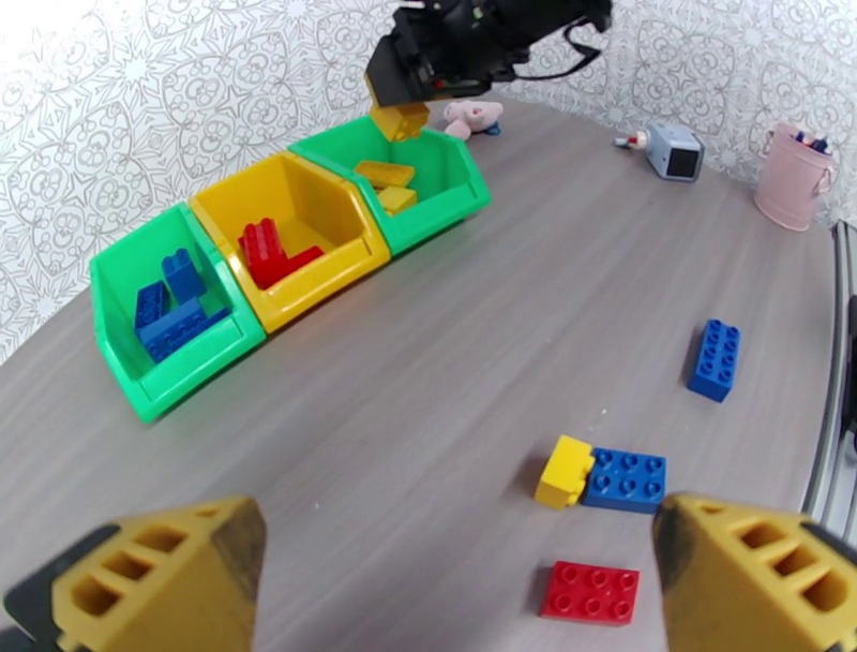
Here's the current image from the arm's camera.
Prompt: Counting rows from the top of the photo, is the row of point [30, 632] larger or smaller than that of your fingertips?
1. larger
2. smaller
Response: 1

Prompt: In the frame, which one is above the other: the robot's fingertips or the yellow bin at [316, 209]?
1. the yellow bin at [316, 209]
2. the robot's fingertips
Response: 1

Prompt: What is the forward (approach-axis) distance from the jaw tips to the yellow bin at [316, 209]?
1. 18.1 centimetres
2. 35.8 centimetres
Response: 2

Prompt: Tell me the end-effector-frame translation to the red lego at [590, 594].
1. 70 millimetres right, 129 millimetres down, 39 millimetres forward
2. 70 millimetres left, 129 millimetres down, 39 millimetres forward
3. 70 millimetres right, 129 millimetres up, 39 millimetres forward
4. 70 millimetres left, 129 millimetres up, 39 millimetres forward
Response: 1

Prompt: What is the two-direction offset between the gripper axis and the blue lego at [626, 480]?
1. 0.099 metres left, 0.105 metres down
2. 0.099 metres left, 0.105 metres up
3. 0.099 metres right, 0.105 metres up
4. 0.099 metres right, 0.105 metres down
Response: 4

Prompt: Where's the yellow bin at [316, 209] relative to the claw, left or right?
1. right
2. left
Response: 2

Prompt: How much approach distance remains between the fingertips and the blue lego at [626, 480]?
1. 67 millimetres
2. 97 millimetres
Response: 2

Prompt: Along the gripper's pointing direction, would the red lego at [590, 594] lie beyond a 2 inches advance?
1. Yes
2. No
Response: 2

